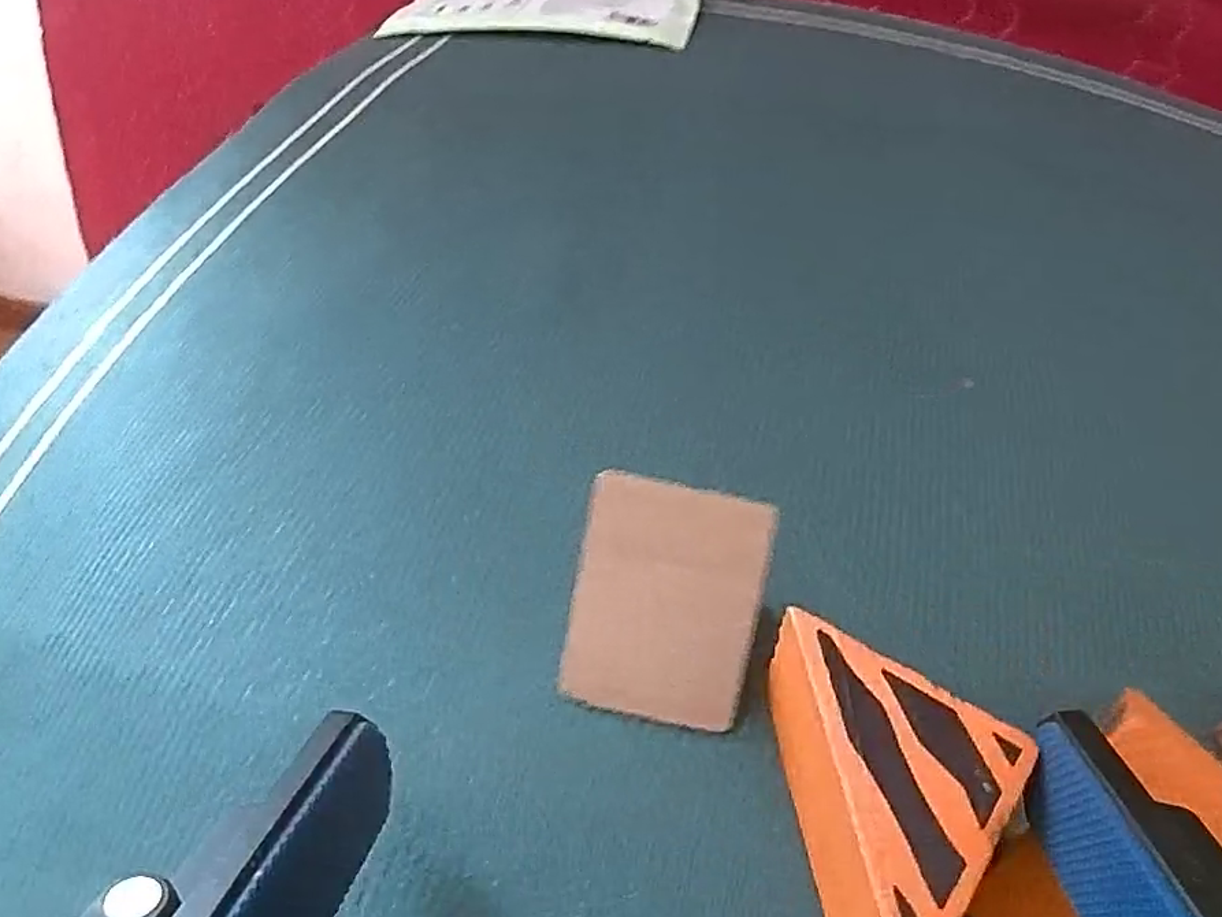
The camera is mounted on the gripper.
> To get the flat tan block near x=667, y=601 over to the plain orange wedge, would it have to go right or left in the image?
Right.
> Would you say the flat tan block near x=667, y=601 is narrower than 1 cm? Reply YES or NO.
NO.
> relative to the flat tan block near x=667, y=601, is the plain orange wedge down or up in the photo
Down.
